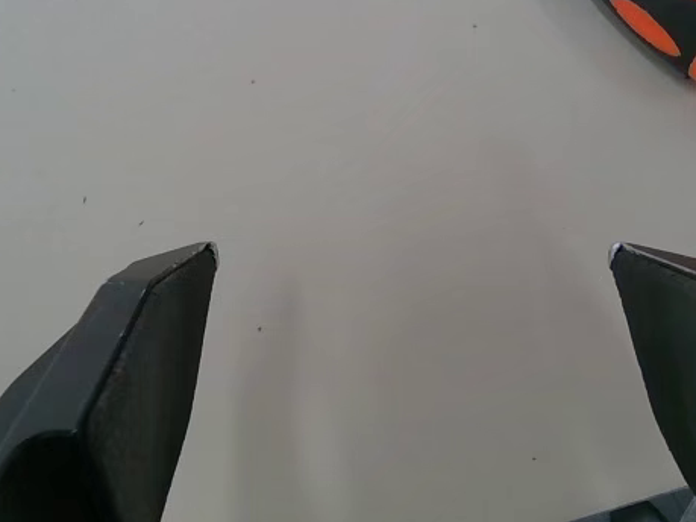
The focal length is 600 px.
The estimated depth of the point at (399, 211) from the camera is 16.1 cm.
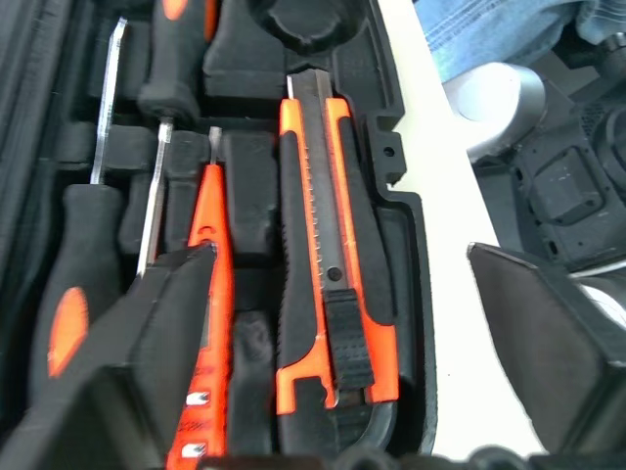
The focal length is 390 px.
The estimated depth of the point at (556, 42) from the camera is 62.6 cm.
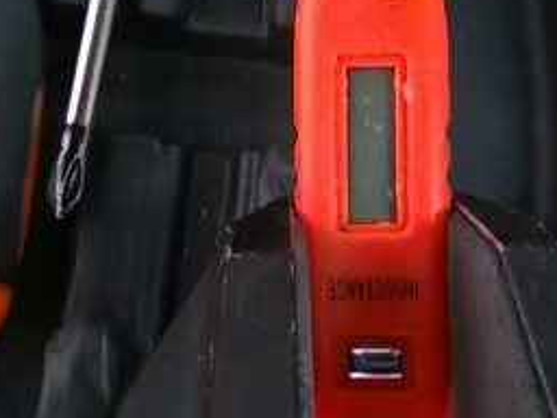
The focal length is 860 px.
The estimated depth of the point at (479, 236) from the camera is 8.6 cm.
